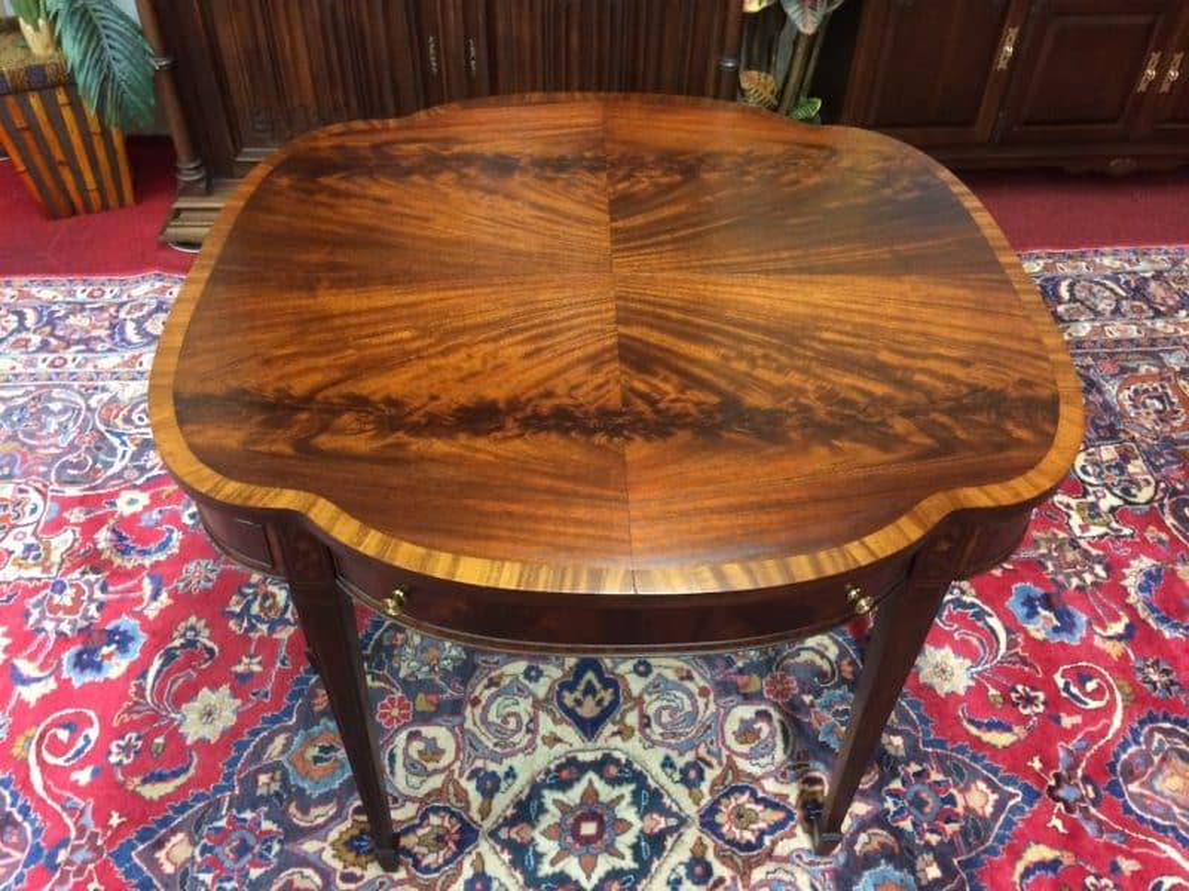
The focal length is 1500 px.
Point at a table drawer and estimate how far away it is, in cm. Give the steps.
Position in the image: (616, 611)
Endpoints: (344, 588), (888, 593)
Size in pixels = √((888 - 344)² + (593 - 588)²) = 544 px
Real size ≈ 45.7 cm
Distance = focal length × real size / size in pixels = 1500 × 45.7 / 544 = 126.0 cm
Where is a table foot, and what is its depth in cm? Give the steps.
Position in the image: (341, 676)
Endpoints: (296, 527), (394, 866)
Size in pixels = √((394 - 296)² + (866 - 527)²) = 353 px
Real size ≈ 32.0 cm
Distance = focal length × real size / size in pixels = 1500 × 32.0 / 353 = 136.0 cm
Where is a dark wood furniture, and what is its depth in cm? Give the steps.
Position in the image: (611, 386)
Endpoints: (158, 371), (1079, 409)
Size in pixels = √((1079 - 158)² + (409 - 371)²) = 922 px
Real size ≈ 83.8 cm
Distance = focal length × real size / size in pixels = 1500 × 83.8 / 922 = 136.3 cm
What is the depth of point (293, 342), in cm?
138.6
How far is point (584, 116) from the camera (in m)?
1.748
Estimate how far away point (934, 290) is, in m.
1.474
